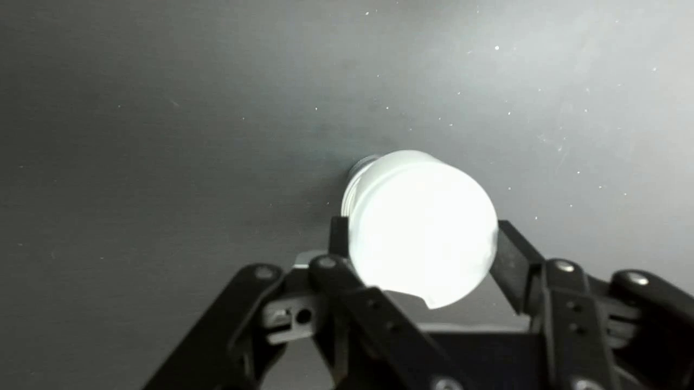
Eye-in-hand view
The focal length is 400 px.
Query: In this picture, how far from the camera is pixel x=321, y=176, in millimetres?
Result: 376 millimetres from the camera.
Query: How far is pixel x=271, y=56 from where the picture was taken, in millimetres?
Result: Roughly 362 millimetres.
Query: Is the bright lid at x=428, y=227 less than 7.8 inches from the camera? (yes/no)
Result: Yes.
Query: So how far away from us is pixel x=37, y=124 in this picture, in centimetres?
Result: Roughly 36.8 centimetres from the viewpoint.
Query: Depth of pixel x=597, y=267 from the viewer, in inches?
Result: The camera is 15.3 inches from pixel x=597, y=267.
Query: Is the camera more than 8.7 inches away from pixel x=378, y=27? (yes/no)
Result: Yes.
